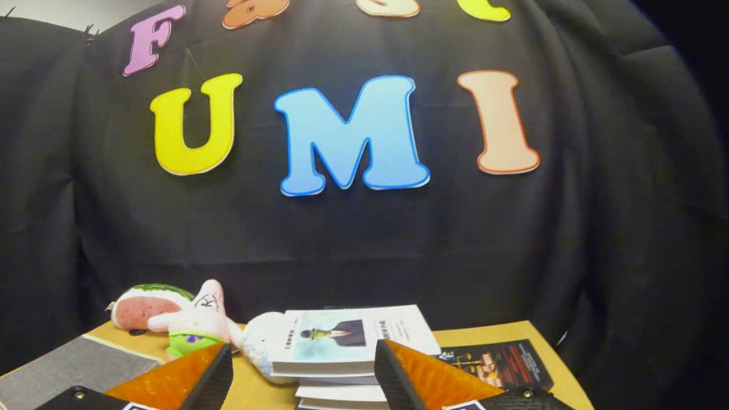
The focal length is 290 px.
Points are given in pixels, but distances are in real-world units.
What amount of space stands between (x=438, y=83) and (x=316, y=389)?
2.622 feet

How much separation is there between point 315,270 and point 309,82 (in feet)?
1.851

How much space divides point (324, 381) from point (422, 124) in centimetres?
65.8

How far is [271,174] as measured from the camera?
710 millimetres

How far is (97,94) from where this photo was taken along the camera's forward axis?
0.734m

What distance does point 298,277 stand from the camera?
713 mm

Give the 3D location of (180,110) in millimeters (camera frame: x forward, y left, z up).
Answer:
(725, 541, 353)

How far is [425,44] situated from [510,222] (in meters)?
0.584

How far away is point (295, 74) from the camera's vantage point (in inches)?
27.79

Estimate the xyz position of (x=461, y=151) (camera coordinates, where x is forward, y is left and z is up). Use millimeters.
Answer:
(691, -243, 154)

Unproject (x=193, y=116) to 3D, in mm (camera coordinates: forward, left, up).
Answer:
(726, 487, 318)

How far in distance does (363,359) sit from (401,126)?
0.583 m

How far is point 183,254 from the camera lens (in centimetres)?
71.8

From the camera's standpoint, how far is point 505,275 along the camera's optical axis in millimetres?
692

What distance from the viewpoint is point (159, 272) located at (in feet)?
2.362

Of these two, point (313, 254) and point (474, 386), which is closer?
point (474, 386)

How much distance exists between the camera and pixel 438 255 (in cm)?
69.8

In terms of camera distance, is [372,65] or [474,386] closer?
[474,386]

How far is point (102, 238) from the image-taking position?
734mm

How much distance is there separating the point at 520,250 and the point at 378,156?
1.507ft
